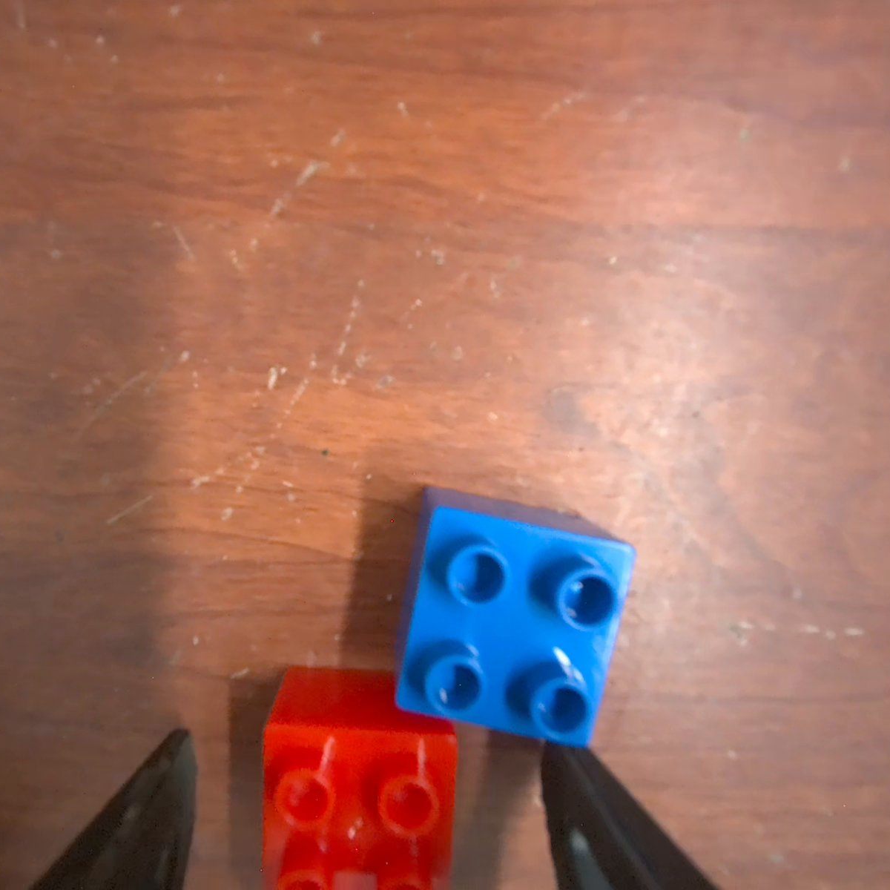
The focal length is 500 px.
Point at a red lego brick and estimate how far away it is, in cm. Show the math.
Pixel: (363, 762)
Edge pixels: (264, 778), (454, 780)
Size in the image = sqrt((454 - 264)^2 + (780 - 778)^2) = 190 px
Actual size: about 3.1 cm
Distance from the camera = focal length * actual size / size in the image = 500 * 3.1 / 190 = 8.2 cm
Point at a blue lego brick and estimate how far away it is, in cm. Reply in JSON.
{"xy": [521, 576], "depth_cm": 7.8}
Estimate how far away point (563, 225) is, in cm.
9.1
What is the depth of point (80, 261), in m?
0.096
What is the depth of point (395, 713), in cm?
8.7
